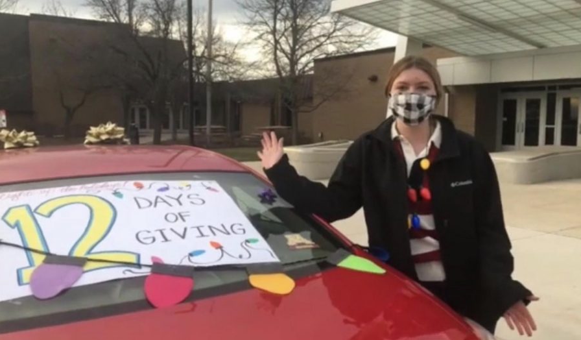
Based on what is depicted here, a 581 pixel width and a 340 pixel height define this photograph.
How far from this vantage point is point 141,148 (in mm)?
3041

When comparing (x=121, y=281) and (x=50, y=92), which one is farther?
(x=50, y=92)

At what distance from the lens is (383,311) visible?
6.24 ft

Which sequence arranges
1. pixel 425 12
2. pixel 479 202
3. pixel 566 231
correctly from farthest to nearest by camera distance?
pixel 425 12 > pixel 566 231 > pixel 479 202

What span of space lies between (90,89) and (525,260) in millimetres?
29952

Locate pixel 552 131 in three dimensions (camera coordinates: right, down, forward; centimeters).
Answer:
(900, -132, 2028)

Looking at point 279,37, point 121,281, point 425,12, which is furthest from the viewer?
point 279,37

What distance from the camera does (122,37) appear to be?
93.8ft

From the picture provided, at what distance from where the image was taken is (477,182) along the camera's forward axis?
244 cm

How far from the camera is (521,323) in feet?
7.57

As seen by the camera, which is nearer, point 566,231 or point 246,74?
point 566,231

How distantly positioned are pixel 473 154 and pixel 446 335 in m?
0.87

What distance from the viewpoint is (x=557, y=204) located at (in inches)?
381

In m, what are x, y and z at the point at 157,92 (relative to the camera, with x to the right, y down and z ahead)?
(-6.44, -3.74, 28.56)

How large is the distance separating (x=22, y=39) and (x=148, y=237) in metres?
37.6

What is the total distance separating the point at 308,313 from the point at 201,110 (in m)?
44.6

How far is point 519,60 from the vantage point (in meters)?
18.7

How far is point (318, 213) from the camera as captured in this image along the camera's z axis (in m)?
2.63

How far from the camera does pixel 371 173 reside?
254 centimetres

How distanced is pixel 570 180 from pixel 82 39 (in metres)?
27.9

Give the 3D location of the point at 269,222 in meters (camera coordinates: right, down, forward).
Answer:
(-0.09, 0.22, 2.51)

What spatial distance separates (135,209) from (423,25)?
15.7 metres

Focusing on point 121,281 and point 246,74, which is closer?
point 121,281
